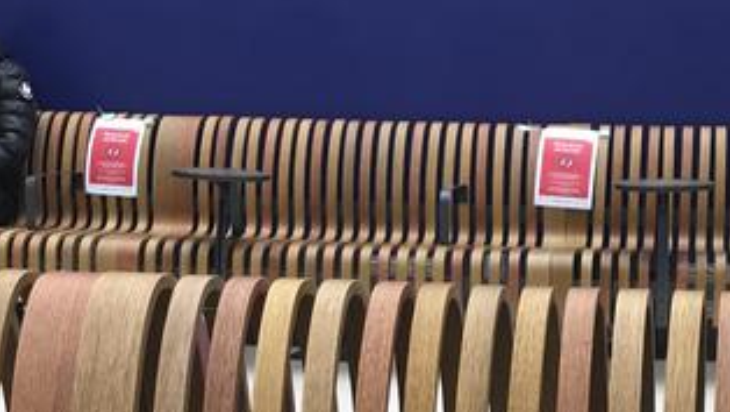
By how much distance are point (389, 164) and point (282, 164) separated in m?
0.47

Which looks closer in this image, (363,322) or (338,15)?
(363,322)

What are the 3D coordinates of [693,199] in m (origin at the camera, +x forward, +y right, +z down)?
(7.36, 1.37, -0.03)

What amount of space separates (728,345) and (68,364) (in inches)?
39.0

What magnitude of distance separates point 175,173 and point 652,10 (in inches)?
93.9

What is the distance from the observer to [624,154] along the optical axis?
7.55 m

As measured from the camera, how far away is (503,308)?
2.73 meters

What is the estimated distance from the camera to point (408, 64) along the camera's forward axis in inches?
327

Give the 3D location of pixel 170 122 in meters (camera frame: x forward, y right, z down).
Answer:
(8.11, -0.87, -0.38)

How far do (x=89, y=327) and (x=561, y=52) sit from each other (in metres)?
5.64

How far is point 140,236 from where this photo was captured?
7838 mm

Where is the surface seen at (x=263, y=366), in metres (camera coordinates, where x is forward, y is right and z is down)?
(2.69, -0.15, 0.24)

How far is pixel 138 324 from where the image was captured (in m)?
2.69

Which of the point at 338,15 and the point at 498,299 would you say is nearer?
the point at 498,299

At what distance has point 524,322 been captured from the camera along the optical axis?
8.63ft

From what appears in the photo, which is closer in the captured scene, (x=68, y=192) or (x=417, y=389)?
(x=417, y=389)

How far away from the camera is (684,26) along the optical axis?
8.00 metres

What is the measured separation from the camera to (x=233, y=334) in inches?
106

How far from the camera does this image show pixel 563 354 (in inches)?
102

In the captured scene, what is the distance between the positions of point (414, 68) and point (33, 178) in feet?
5.91

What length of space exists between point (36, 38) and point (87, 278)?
615 centimetres
